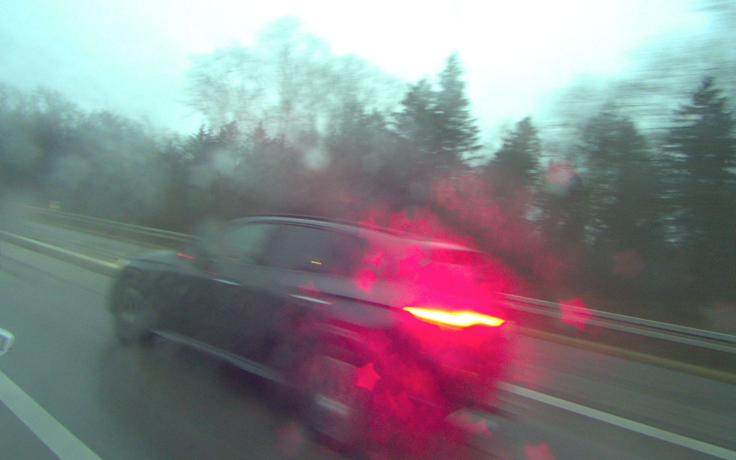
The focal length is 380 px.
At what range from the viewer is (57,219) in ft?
72.9

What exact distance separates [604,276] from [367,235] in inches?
476

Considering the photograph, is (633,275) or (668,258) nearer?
(668,258)

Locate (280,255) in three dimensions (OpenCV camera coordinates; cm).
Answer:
(-78, 12, 330)

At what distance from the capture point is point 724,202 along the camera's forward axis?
1788 cm

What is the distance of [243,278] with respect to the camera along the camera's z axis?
3365 millimetres

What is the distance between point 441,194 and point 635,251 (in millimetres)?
15955

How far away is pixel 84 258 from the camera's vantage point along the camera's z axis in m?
10.6

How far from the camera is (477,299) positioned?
2.36 metres

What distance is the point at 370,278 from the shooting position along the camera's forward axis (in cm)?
318

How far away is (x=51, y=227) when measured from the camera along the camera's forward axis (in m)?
22.1

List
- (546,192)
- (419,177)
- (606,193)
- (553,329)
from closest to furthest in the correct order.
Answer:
(553,329) → (546,192) → (606,193) → (419,177)

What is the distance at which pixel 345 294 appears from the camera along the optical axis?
9.66 ft

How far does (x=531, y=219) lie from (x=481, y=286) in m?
13.2

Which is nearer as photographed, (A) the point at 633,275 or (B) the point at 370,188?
(A) the point at 633,275

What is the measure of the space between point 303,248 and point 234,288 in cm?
70

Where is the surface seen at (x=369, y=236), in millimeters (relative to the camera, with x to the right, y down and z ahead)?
(-3, -27, 2975)

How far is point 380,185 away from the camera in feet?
217

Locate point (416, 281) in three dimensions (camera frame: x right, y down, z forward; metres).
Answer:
(0.32, 0.27, 2.59)

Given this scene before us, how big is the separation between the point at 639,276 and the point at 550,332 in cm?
1744

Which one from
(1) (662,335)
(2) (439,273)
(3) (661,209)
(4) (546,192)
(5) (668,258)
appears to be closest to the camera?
(2) (439,273)

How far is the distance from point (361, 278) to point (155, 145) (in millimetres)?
31747

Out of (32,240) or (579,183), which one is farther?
(579,183)
